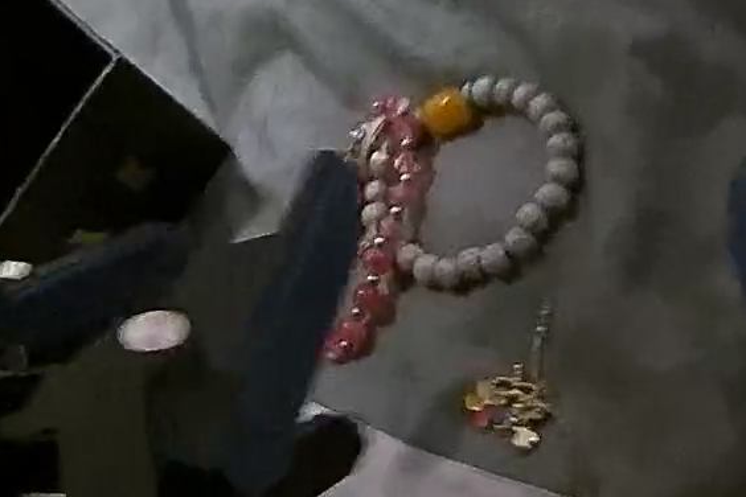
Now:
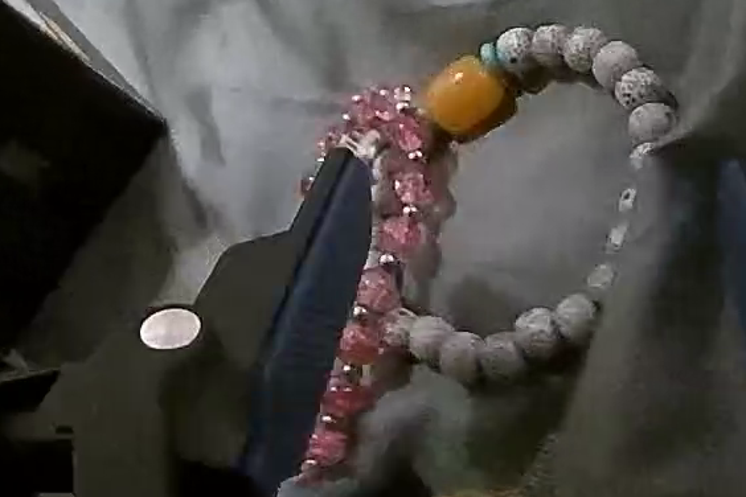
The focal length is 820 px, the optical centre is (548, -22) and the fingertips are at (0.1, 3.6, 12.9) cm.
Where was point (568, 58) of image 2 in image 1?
[514, 102]
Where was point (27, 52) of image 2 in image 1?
[140, 96]
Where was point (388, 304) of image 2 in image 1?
[396, 239]
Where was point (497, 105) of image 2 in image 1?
[467, 122]
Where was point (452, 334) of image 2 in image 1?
[438, 259]
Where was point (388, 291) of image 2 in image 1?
[396, 231]
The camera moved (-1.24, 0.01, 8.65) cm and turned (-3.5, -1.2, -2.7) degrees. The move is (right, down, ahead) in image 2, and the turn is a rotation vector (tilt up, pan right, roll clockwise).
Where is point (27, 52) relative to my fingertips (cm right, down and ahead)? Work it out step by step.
Same point in image 1: (140, 96)
Lens distortion: too large to triangulate
Estimated depth ≈ 14.7 cm
Right of the camera ≈ -11.0 cm
Down from the camera ≈ 1.6 cm
Offset = (right, down, depth) − fingertips = (-11.0, 1.6, 14.7) − (0.1, 3.6, 12.9) = (-11.1, -2.0, 1.8) cm
Is that point where the fingertips would close? no
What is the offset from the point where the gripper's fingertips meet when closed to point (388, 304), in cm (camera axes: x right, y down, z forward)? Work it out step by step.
Same point in image 1: (396, 239)
Lens distortion: noticeable, but triangulation still works here
With the camera's turn undone = (396, 239) rotated by (3.5, 1.2, 2.7) degrees = (405, 177)
Parallax in y = 177 − 304 = -127 px
Pixels from centre = 177 − (-22) = 199 px
Depth = (focal length × move down − pixels from centre × move ahead) / parallax = (820 × 0.01 − 199 × 8.65) / (-127) = (8.2 − 1721.35) / (-127) = -1713.15 / (-127) = 13.5 cm
Right of the camera ≈ -2.8 cm
Down from the camera ≈ 5.8 cm
Offset = (right, down, depth) − fingertips = (-2.8, 5.8, 13.5) − (0.1, 3.6, 12.9) = (-2.9, 2.2, 0.6) cm
Is that point where the fingertips would close? no
